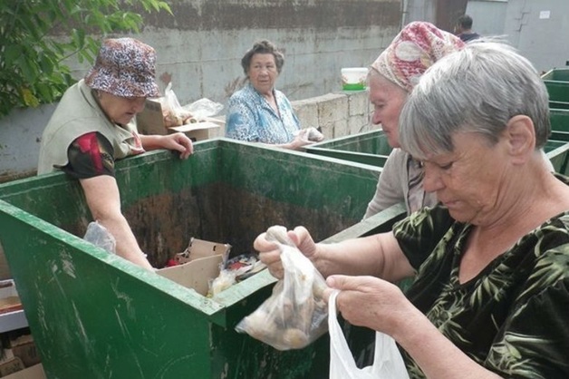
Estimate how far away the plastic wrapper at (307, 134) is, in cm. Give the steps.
Endpoints: (294, 138), (324, 136)
Actual size ~ 21.4 cm
Size in pixels = sqrt((324 - 294)**2 + (138 - 136)**2) = 30 px
Focal length ~ 460 px
Distance from the camera = focal length * actual size / size in pixels = 460 * 21.4 / 30 = 328.1 cm
